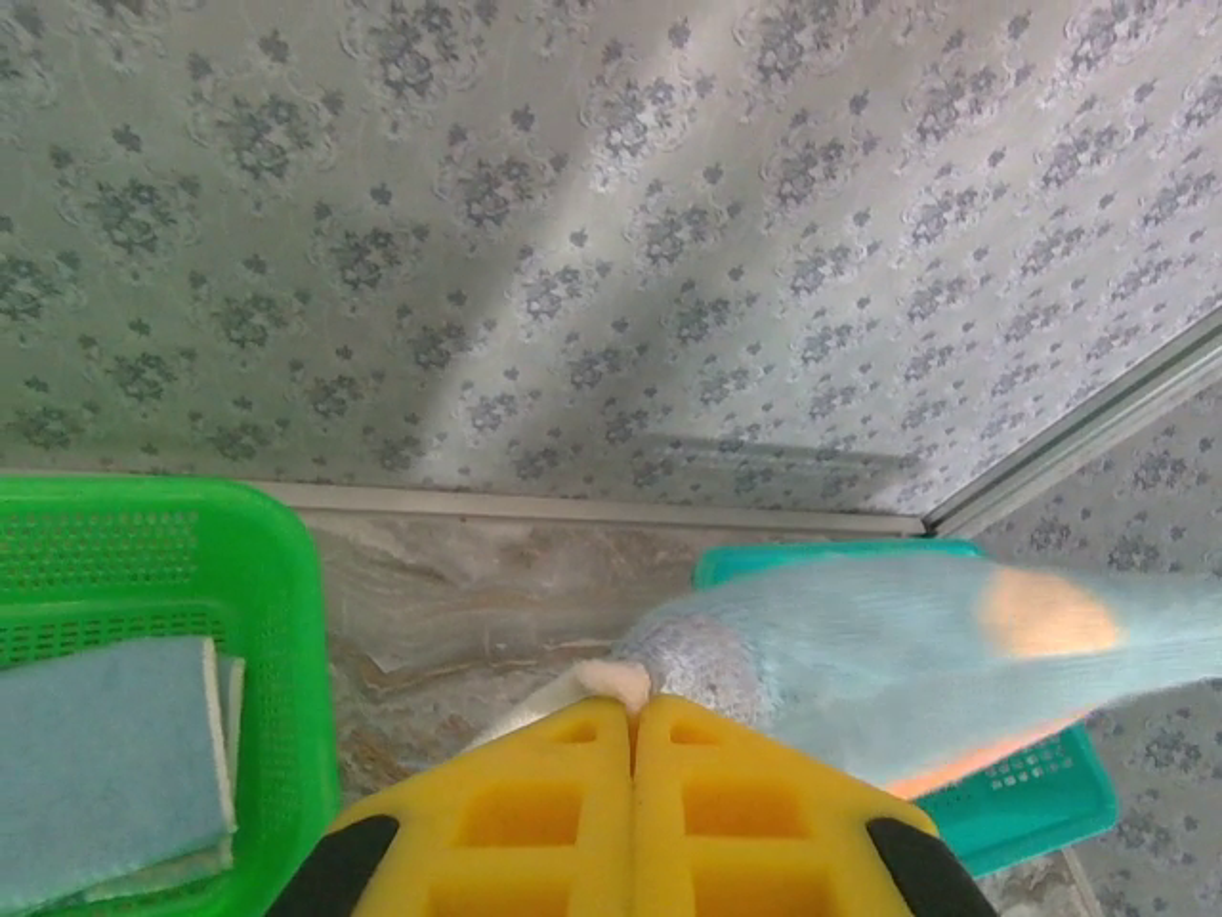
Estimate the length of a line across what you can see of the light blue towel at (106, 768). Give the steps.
Physical size ≈ 12.1 cm
Edges: (93, 650), (119, 876)
Size in the image = √((119 - 93)² + (876 - 650)²) = 227 px
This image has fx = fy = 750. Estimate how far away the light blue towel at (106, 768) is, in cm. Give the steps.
Distance = focal length × physical size / size in the image = 750 × 12.1 / 227 = 40.0 cm
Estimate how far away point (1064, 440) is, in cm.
78.5
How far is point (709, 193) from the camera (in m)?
0.45
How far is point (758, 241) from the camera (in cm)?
48.5
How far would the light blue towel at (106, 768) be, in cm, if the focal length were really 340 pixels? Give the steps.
Distance = focal length × physical size / size in the image = 340 × 12.1 / 227 = 18.1 cm
